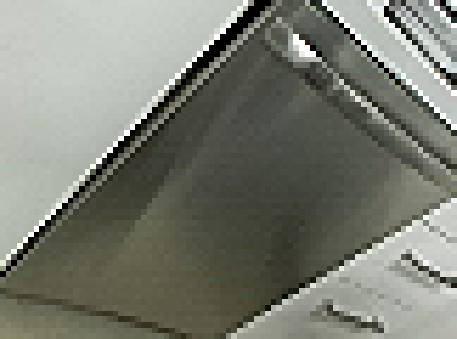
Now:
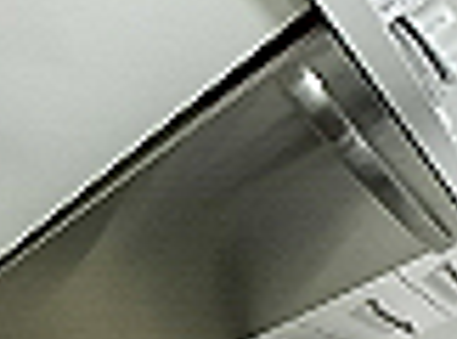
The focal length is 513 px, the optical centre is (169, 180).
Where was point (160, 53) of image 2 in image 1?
[160, 26]
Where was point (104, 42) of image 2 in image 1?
[114, 21]
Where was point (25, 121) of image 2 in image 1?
[61, 92]
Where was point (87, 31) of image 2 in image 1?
[100, 13]
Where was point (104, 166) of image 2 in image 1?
[129, 127]
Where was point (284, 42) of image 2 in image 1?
[262, 4]
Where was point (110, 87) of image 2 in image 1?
[124, 58]
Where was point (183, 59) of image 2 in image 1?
[180, 29]
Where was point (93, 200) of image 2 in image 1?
[124, 158]
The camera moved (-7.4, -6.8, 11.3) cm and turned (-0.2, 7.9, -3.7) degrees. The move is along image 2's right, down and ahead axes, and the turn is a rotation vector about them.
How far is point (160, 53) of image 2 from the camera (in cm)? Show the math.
In image 1: (160, 26)
Lens distortion: small
Without the rotation = (160, 26) rotated by (0.2, -7.9, 3.7) degrees = (99, 20)
Disparity in x = 99 - 160 = -61 px
Pixels from centre = 99 - 169 = -70 px
Depth = (focal length × move right - pixels from centre × move ahead) / disparity = (513 × (-7.4) - (-70) × 11.3) / (-61) = (-3796.2 - (-791)) / (-61) = -3005.2 / (-61) = 49.3 cm
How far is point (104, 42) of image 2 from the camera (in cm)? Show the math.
In image 1: (114, 21)
Lens distortion: small
Without the rotation = (114, 21) rotated by (0.2, -7.9, 3.7) degrees = (52, 10)
Disparity in x = 52 - 104 = -52 px
Pixels from centre = 52 - 169 = -117 px
Depth = (focal length × move right - pixels from centre × move ahead) / disparity = (513 × (-7.4) - (-117) × 11.3) / (-52) = (-3796.2 - (-1322.1)) / (-52) = -2474.1 / (-52) = 47.6 cm
